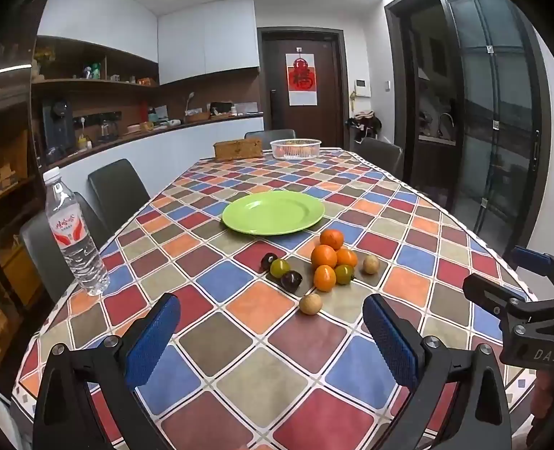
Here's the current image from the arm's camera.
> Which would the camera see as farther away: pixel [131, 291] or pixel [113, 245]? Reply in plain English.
The more distant is pixel [113, 245].
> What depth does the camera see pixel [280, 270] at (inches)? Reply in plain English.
Looks like 11.8 inches.
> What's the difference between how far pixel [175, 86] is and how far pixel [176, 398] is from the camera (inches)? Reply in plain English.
That's about 67.2 inches.
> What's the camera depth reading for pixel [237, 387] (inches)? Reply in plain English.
Roughly 6.7 inches from the viewpoint.
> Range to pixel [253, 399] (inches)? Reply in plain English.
About 6.2 inches.
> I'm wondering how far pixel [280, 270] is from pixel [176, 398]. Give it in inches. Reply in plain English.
About 8.3 inches apart.
